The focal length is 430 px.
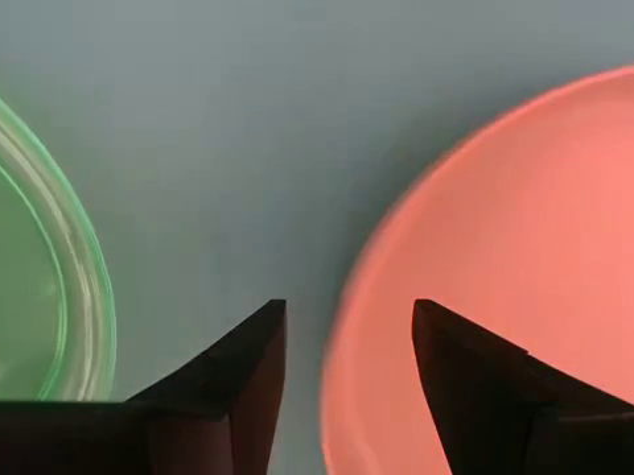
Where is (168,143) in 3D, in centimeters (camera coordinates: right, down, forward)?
(-3.9, -2.5, 11.2)

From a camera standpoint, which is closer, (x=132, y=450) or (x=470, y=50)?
(x=132, y=450)

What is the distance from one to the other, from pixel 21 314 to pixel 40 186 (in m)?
0.04

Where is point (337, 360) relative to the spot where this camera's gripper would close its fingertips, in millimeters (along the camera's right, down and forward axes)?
(-1, 19, 28)

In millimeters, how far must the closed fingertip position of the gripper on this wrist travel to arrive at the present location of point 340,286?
22

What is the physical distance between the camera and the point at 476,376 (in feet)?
0.24

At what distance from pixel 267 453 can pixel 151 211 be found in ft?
0.23

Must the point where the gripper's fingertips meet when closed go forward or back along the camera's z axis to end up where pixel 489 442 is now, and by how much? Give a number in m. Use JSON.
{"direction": "back", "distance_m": 0.040}

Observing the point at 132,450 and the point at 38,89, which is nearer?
the point at 132,450

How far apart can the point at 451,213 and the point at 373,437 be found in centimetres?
8.2

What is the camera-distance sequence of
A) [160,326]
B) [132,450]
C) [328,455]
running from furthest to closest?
1. [328,455]
2. [160,326]
3. [132,450]

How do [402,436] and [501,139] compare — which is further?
[402,436]

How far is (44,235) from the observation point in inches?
4.42

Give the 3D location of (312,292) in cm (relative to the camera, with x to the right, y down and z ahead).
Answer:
(-0.1, 1.7, 13.0)

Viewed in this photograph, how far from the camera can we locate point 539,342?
0.15 meters

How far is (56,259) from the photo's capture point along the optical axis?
0.375ft

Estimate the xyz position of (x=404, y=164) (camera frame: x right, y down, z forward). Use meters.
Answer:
(0.025, -0.021, 0.124)

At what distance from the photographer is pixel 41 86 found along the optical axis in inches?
4.08

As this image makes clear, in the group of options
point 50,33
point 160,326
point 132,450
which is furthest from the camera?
point 160,326

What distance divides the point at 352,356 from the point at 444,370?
0.06 m

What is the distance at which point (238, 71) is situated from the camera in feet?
0.36

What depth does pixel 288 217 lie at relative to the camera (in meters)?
0.12

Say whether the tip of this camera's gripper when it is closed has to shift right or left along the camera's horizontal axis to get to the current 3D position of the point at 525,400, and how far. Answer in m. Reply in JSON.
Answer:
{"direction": "right", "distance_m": 0.021}

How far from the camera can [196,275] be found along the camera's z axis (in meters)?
0.12

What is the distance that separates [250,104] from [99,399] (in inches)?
3.85

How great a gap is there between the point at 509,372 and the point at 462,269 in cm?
7.0

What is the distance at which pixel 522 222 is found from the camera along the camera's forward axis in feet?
0.44
